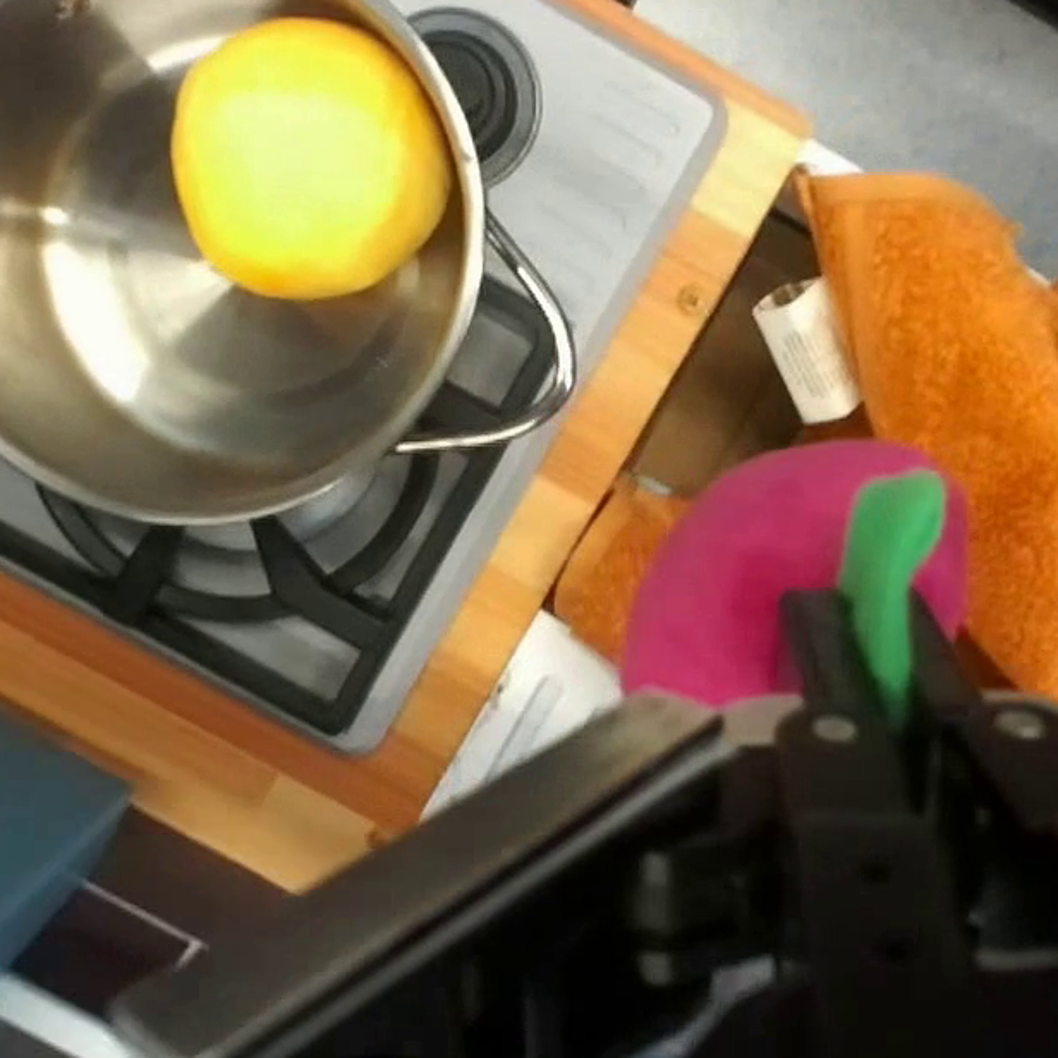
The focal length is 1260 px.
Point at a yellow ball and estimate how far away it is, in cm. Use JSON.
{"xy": [311, 162], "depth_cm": 26.4}
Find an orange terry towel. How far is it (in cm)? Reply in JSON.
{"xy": [976, 376], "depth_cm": 33.4}
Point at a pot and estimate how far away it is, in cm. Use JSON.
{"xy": [189, 402], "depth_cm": 32.5}
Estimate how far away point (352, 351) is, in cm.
32.7
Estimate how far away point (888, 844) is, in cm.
10.1
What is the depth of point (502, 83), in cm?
33.3
